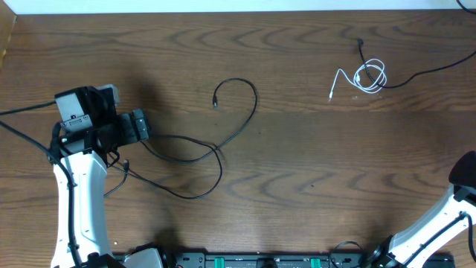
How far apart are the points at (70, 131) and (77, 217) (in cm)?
19.6
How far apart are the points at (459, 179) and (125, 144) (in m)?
0.614
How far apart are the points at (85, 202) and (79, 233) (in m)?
0.046
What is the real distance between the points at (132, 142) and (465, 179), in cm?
60.1
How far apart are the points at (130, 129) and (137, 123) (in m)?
0.025
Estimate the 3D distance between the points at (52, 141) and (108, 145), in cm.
8.7
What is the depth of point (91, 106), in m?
0.613
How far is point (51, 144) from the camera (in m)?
0.536
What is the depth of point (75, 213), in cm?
45.2
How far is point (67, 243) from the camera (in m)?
0.427
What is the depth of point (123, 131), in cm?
70.5
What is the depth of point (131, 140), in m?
0.713
